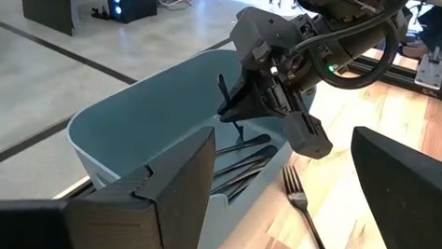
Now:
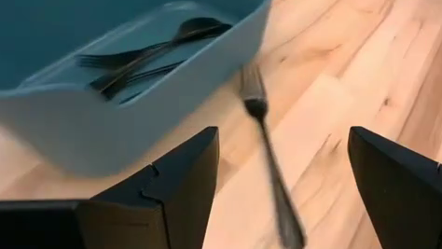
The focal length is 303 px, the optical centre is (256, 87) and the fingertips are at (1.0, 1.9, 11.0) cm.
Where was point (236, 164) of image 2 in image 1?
[292, 247]
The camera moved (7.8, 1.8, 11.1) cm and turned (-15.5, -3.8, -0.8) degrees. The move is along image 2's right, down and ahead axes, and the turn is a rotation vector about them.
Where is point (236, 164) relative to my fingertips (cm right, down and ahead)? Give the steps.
In image 1: (292, 247)
Lens distortion: small
With the camera's turn undone = (292, 247) rotated by (15.5, 3.8, 0.8) degrees = (307, 155)
Disparity in x = 307 − 236 = 71 px
Pixels from centre = 307 − 256 = 51 px
Depth = (focal length × move right − pixels from centre × move ahead) ÷ disparity = (303 × 7.8 − 51 × 11.1) ÷ 71 = (2363.4 − 566.1) ÷ 71 = 1797.3 ÷ 71 = 25.3 cm
Right of the camera = (x − centre x) × depth ÷ focal length = (236 − 256) × 25.3 ÷ 303 = -1.7 cm
Down from the camera = (y − centre y) × depth ÷ focal length = (164 − 87) × 25.3 ÷ 303 = 6.4 cm
Offset = (right, down, depth) − fingertips = (-1.7, 6.4, 25.3) − (1.0, 1.9, 11.0) = (-2.7, 4.5, 14.3) cm
Between the fingers? no
